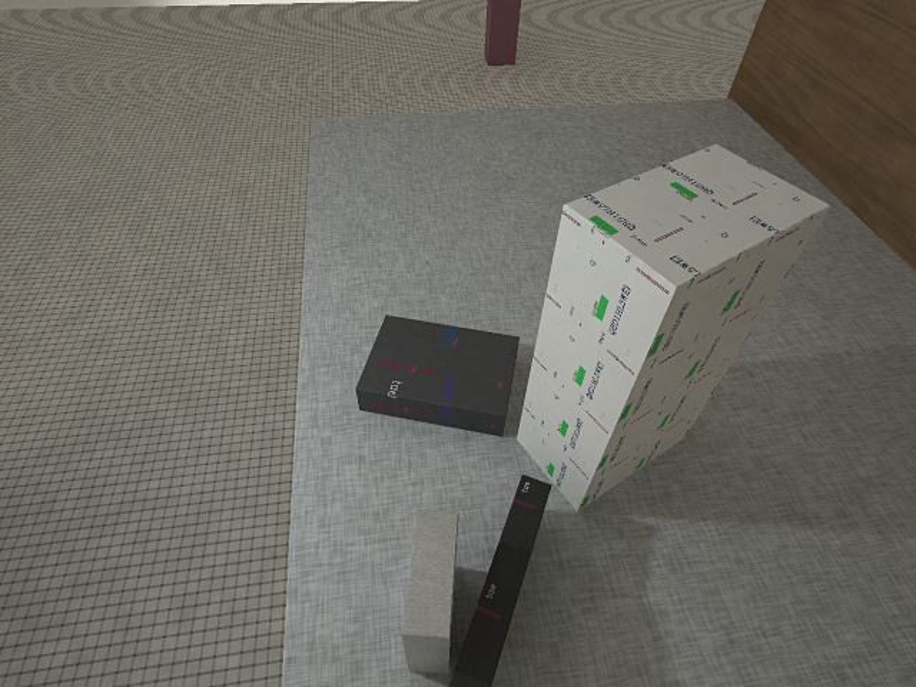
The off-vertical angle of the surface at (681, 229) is 90°.
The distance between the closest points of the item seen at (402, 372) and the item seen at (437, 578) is 12 centimeters.
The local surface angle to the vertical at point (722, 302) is 0°.
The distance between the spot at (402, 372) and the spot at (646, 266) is 28 centimeters.
